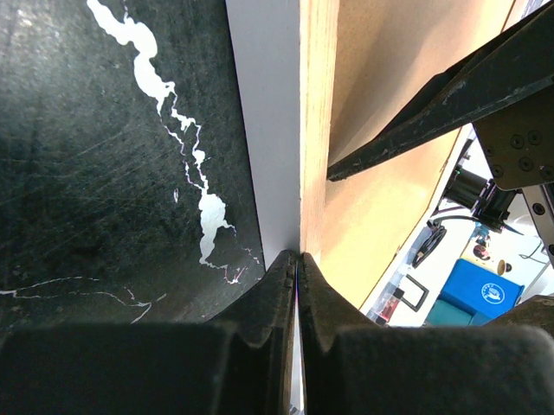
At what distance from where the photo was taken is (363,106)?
14.5 cm

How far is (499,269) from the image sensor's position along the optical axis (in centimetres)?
277.5

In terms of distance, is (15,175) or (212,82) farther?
(212,82)

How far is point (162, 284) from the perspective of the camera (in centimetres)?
11.5

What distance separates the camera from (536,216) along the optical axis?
0.16m

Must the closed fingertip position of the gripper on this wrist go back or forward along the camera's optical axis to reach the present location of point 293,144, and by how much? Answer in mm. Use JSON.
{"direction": "back", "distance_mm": 50}

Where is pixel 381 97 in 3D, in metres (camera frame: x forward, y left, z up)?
(0.153, -0.044, 0.046)

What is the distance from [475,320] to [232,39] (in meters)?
3.04

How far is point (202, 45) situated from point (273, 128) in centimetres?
2.7

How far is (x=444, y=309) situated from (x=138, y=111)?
3035 mm

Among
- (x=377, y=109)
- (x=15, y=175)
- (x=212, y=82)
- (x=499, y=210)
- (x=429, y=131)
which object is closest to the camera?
(x=15, y=175)

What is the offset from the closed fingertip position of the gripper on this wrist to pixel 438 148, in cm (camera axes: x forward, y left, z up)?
(22.5, -15.9, 8.0)

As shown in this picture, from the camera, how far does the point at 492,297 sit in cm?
261.7

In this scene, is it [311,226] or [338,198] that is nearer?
[311,226]

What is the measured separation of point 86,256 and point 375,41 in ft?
0.36

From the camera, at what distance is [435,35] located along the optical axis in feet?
0.59

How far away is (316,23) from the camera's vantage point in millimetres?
79

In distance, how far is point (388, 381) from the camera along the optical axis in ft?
0.10

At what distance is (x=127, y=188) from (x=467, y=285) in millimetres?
3060

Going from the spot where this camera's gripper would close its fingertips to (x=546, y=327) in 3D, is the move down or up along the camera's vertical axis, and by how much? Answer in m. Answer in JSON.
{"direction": "down", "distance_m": 0.026}

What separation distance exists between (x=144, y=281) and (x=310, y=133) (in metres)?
0.06

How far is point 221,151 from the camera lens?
0.350 feet

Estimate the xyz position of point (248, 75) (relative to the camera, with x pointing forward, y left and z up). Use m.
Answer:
(0.093, 0.007, 0.033)

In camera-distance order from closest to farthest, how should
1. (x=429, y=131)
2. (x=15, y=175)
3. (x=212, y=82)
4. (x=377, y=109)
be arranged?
(x=15, y=175), (x=212, y=82), (x=429, y=131), (x=377, y=109)

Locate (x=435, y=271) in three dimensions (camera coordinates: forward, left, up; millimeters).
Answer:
(2788, -1221, -488)

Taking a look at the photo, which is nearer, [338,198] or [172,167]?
[172,167]

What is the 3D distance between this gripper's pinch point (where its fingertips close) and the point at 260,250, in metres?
0.02
